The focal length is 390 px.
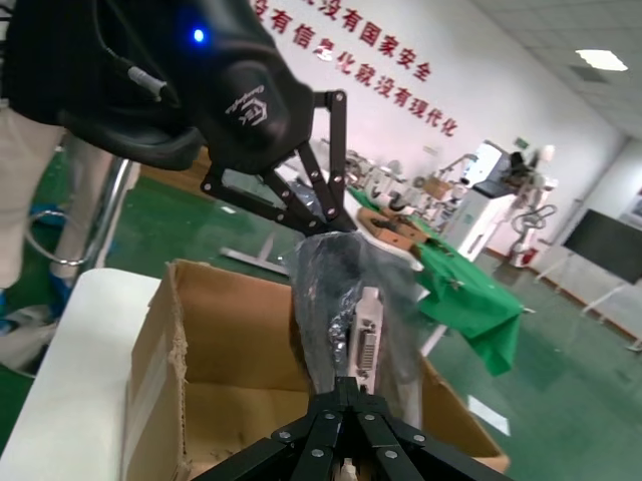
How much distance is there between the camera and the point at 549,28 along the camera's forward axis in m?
5.93

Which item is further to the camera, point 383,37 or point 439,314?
point 383,37

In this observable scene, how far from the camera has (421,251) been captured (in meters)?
1.78

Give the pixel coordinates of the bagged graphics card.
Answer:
(363,341)

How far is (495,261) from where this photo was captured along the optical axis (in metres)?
7.56

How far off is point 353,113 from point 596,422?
17.317 ft

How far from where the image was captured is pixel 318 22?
590.8 centimetres

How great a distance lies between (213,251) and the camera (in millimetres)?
2459

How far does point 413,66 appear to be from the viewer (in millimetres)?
6513

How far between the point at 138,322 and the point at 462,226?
9.564 ft

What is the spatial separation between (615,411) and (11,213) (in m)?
4.48

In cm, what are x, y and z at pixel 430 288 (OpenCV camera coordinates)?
(45.5, 19.0, 166.0)

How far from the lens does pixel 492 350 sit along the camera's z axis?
1.89 m

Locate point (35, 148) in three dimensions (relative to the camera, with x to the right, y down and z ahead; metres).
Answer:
(-0.809, -0.266, 1.094)

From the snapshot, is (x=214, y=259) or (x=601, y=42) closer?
(x=214, y=259)

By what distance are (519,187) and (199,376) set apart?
3167 millimetres

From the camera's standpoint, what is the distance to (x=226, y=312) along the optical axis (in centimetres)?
45.9

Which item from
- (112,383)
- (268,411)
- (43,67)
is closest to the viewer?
(112,383)
